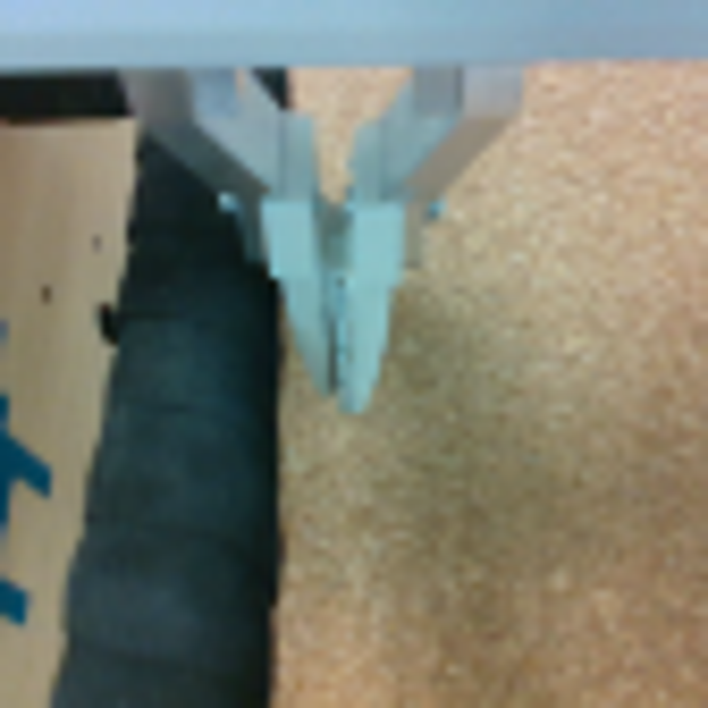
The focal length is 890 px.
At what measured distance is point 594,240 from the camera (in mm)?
324

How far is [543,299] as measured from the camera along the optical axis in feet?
1.033

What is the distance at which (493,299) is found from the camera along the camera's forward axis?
31.9 cm

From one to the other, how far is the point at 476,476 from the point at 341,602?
0.191 feet

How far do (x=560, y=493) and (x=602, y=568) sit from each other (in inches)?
1.04

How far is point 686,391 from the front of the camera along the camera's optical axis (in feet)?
0.937

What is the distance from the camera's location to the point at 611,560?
264 millimetres

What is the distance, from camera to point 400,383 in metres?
0.308

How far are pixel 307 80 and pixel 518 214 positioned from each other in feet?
0.386

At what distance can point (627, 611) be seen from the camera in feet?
0.840

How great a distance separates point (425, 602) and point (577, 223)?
150 millimetres

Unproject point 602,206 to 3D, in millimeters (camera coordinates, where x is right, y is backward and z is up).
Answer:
(89, -331, 55)

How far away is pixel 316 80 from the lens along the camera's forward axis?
0.386 metres

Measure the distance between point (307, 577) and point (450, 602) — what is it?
0.149ft

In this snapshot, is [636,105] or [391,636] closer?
[391,636]

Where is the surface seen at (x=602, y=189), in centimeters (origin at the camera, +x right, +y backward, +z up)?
(9.0, -33.5, 6.2)

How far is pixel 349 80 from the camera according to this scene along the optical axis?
381mm

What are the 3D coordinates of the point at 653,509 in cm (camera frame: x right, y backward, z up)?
(8.8, -26.9, -4.7)

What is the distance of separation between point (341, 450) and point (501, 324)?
0.072 metres
